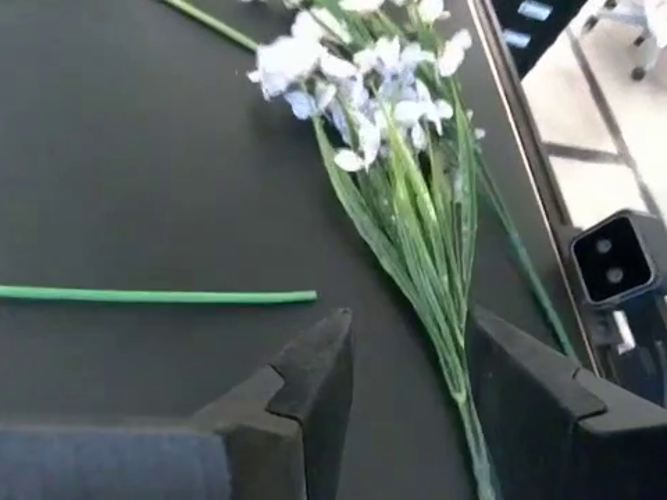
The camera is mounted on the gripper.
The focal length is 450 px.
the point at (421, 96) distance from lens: 25.1 centimeters.
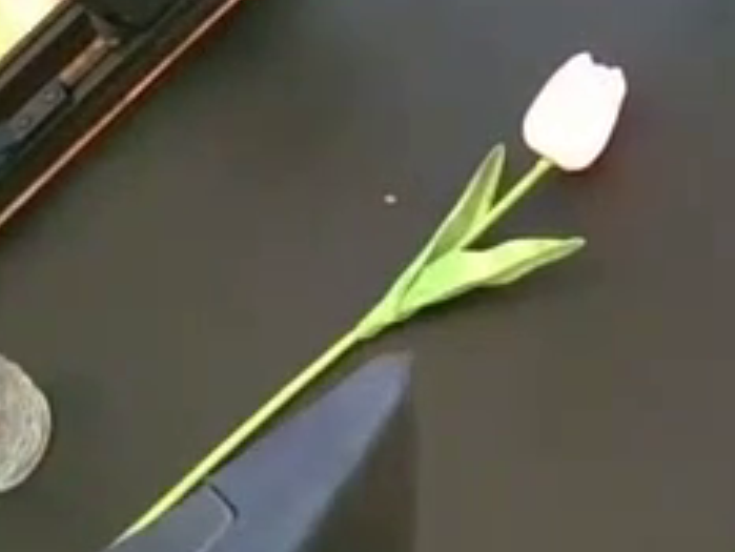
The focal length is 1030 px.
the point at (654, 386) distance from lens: 37.7 centimeters.
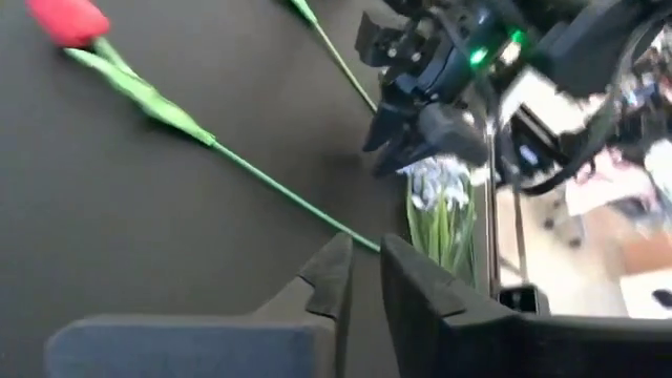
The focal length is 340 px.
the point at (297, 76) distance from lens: 36.3 centimeters.
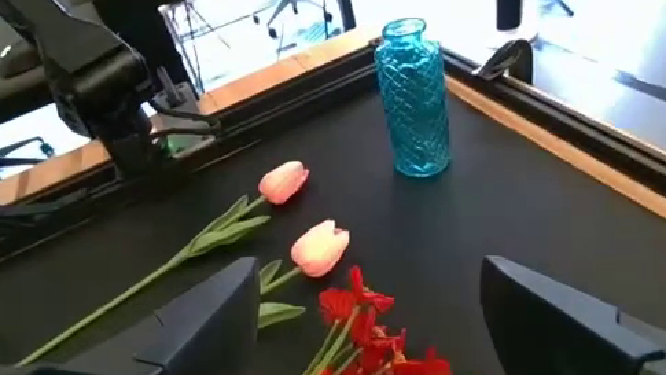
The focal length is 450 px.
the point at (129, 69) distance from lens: 42.8 centimeters.
